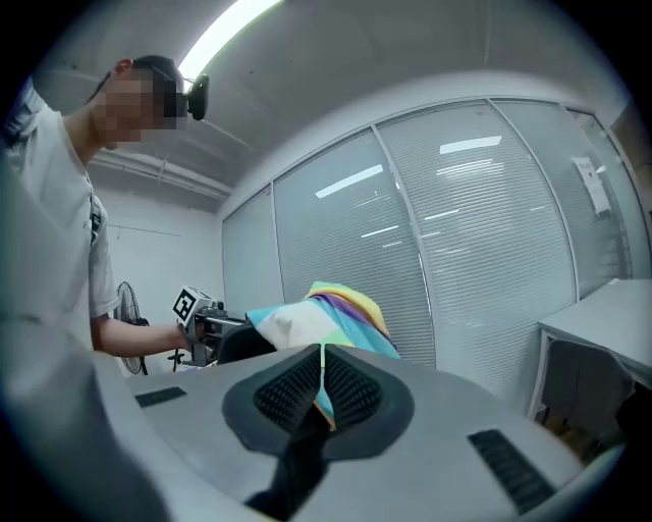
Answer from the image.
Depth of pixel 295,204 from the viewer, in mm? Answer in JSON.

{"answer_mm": 1249}

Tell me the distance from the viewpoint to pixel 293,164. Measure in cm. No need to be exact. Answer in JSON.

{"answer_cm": 127}

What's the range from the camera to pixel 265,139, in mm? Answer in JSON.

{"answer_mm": 1577}

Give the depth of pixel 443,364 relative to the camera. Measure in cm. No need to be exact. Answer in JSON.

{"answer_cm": 67}

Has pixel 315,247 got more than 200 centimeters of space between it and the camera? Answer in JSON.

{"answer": false}

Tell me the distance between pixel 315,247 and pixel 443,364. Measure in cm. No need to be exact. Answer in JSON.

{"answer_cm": 113}

